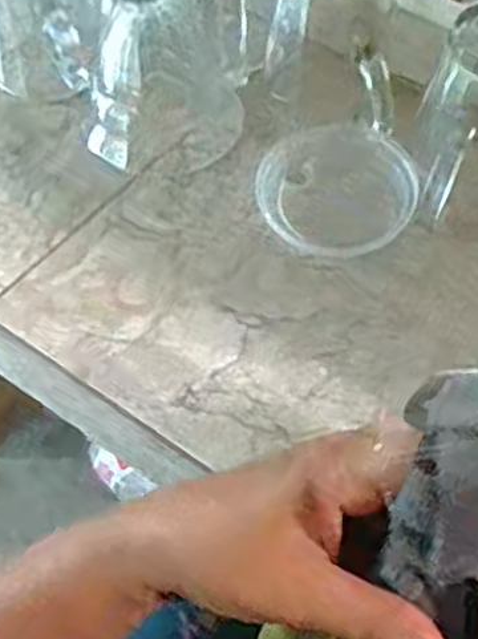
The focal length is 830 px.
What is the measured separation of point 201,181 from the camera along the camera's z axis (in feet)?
1.64

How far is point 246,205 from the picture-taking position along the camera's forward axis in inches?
19.03

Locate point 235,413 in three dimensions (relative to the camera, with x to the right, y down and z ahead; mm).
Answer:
(-1, 46, 404)

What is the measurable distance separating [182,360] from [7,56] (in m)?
0.25

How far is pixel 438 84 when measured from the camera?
0.44 m

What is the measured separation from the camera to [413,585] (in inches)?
10.53

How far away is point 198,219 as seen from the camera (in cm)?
48.3

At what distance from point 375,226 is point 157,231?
124 mm

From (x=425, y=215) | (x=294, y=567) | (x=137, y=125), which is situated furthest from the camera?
(x=137, y=125)

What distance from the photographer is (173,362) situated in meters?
0.43

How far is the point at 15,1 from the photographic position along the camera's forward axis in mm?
528

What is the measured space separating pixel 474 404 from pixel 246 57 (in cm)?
32.9

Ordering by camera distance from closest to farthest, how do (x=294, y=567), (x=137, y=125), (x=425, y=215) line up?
(x=294, y=567)
(x=425, y=215)
(x=137, y=125)

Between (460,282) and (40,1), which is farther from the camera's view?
(40,1)

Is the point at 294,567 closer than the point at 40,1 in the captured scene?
Yes

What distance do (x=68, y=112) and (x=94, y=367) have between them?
19.3 centimetres

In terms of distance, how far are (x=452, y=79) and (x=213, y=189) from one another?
148mm

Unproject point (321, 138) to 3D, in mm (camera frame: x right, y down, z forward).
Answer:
(50, -108, 503)

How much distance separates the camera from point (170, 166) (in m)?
0.51

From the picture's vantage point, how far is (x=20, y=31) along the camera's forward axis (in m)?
0.54

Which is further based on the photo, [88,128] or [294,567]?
[88,128]

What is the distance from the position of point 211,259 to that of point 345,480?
0.21 metres

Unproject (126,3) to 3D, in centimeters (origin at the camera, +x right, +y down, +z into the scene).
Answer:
(-6.1, -17.2, 46.8)
